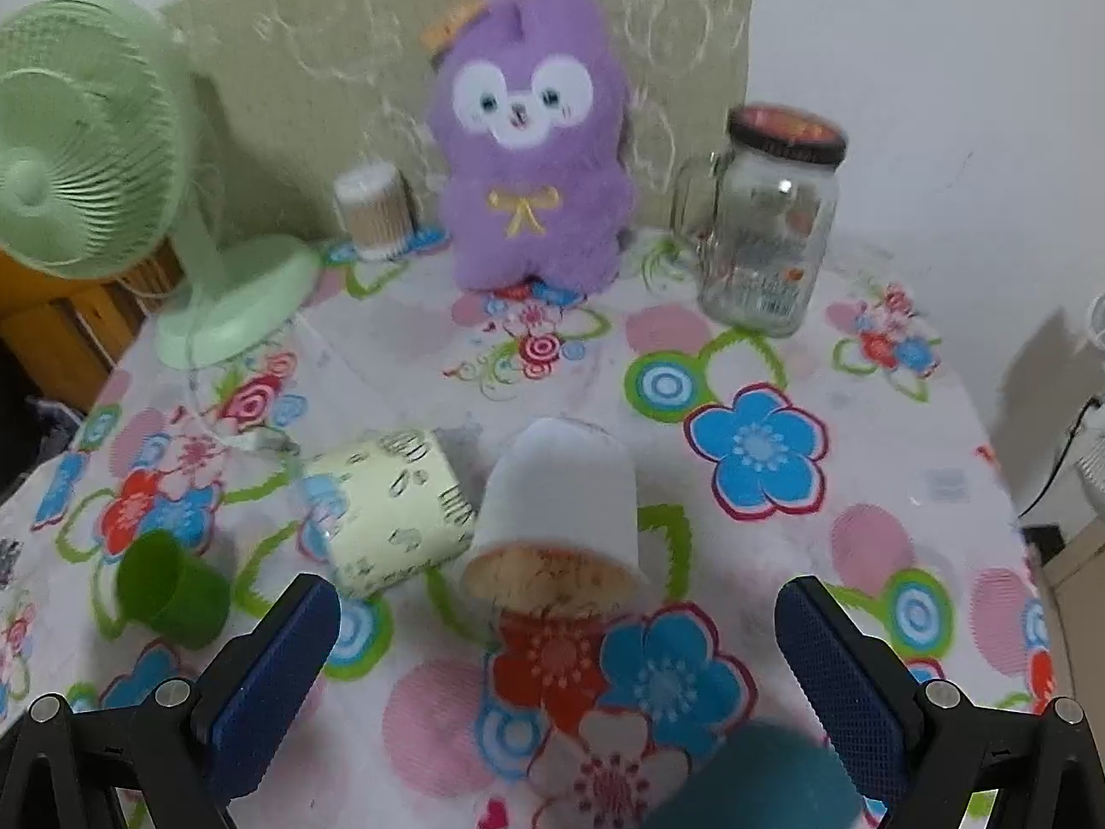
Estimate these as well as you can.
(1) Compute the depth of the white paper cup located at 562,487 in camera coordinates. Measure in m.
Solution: Approx. 0.192m
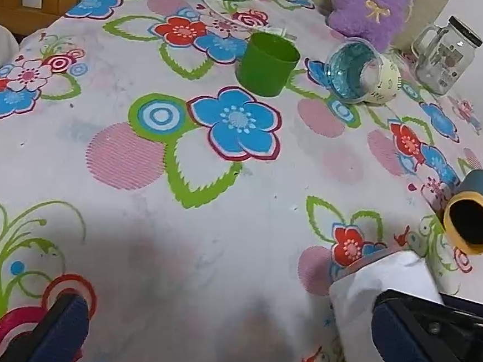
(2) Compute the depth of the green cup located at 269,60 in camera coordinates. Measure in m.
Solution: Approx. 0.291m
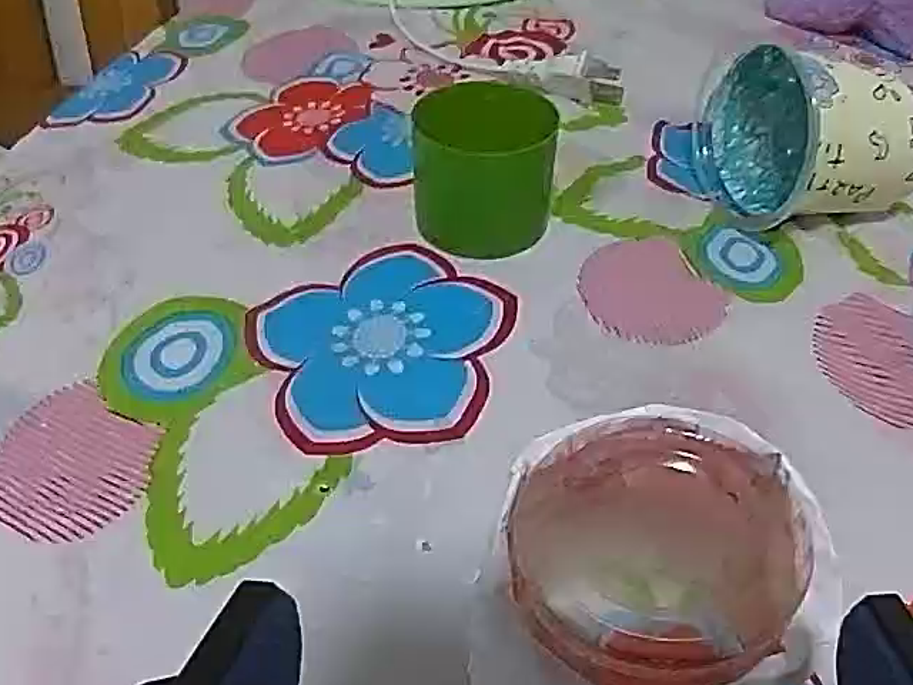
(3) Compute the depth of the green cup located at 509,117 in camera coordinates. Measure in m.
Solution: Approx. 0.317m
